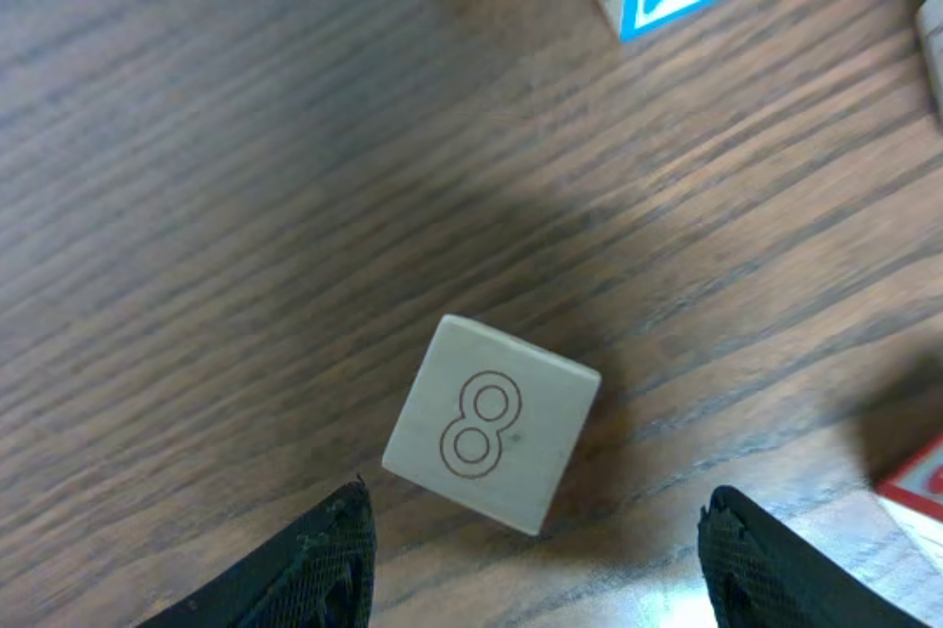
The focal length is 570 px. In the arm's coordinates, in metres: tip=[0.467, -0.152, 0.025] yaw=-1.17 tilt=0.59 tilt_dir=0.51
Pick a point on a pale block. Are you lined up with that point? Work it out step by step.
Pale block: pixel (502, 398)
Where the gripper would land: (532, 514)
Gap right in the picture ≈ -0.005 m
Gap up in the picture ≈ 0.019 m
Picture right, in the arm's axes = (cos(yaw), sin(yaw)) = (cos(-1.17), sin(-1.17)) = (0.390, -0.921)
Picture up, in the arm's axes = (-sin(yaw), cos(yaw)) = (0.921, 0.390)
Move = gap right × picture right + gap up × picture up = -0.005 × (0.390, -0.921) + 0.019 × (0.921, 0.390) = (0.016, 0.012) m
New position = tip + move = (0.467, -0.152) + (0.016, 0.012) = (0.483, -0.140) m
Length of the move = √(0.016² + 0.012²) = 0.02000 m
Lined up (within 0.02 m)? 0.02000 ≥ 0.02, so no
